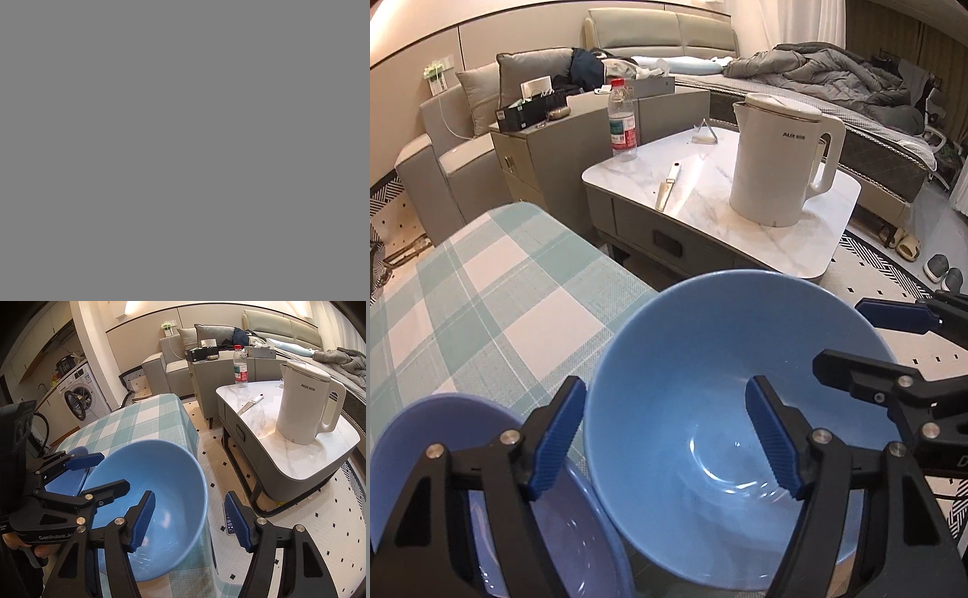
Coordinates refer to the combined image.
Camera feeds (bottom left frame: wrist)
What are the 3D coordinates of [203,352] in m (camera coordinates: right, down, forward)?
(0.079, -0.606, 0.620)

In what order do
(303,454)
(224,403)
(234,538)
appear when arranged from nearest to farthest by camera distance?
(303,454) < (234,538) < (224,403)

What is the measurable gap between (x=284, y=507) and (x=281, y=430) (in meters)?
0.383

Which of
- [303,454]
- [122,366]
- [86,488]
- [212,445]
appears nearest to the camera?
[86,488]

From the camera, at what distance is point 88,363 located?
3.311ft

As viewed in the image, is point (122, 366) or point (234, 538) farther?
point (122, 366)

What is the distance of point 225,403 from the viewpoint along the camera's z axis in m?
0.550

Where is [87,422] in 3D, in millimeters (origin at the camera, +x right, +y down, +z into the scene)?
(-1433, -508, 1525)

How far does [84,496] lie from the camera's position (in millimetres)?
91

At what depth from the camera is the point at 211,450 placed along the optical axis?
862 millimetres

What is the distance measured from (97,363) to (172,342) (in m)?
0.958

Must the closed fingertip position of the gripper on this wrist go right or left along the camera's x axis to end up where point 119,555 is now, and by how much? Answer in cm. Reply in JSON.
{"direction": "left", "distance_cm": 3.4}

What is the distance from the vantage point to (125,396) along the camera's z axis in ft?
5.703

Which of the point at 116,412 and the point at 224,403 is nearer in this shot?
the point at 116,412

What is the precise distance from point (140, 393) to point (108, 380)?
0.635 metres

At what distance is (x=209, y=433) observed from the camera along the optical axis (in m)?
0.963

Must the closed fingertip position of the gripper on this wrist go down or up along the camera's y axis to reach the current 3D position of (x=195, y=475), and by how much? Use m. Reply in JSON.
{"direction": "up", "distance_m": 0.020}

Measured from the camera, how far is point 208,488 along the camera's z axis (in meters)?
0.699

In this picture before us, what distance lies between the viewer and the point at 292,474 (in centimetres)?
27.7

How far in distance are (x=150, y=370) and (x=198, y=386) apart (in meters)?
0.678

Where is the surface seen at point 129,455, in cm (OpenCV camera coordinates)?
(-8.4, -0.5, 18.5)

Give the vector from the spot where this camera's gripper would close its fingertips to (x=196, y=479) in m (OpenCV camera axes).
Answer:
(0.006, -0.016, 0.007)

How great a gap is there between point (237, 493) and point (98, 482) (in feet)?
2.012

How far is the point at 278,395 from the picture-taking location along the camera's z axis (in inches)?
20.41

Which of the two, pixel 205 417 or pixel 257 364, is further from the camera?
pixel 205 417

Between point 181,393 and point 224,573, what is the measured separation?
1.478 meters

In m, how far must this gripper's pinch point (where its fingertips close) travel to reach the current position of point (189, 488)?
0.027
